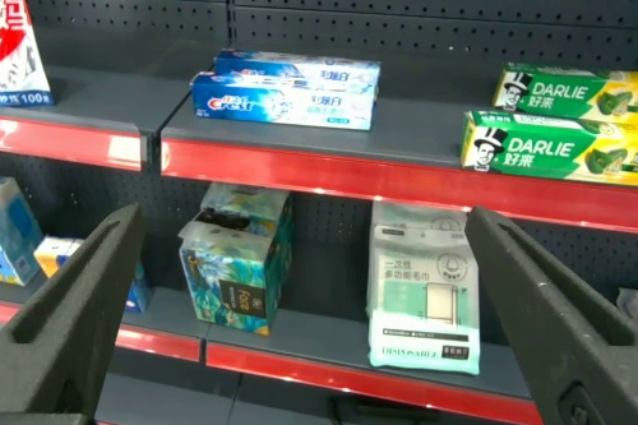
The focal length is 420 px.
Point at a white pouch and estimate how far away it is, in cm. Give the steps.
Location: (421, 300)
Endpoints: (423, 369), (426, 230)
Apparent size = √((426 - 423)² + (369 - 230)²) = 139 px
True size ≈ 23.4 cm
Distance = focal length · true size / apparent size = 420 · 23.4 / 139 = 70.7 cm
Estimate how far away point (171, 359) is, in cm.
105.4
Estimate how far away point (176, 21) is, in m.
0.649
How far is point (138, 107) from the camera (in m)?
0.483
